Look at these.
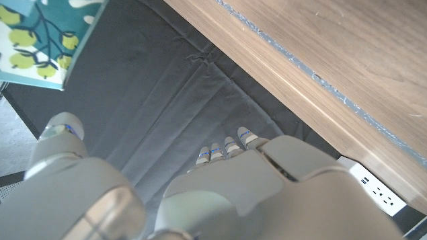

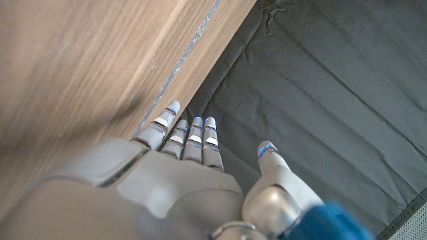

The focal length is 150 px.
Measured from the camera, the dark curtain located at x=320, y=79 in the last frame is 479 millimetres away.
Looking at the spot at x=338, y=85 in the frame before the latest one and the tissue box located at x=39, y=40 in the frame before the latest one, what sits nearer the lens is the tissue box located at x=39, y=40 in the frame before the latest one.
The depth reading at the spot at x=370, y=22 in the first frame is 125 millimetres.
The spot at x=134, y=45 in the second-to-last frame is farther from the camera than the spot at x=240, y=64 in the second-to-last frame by 118 millimetres.
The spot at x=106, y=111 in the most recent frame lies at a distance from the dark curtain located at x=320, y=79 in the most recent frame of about 567 millimetres.
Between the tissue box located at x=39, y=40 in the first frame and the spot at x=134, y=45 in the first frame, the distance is 594 millimetres.
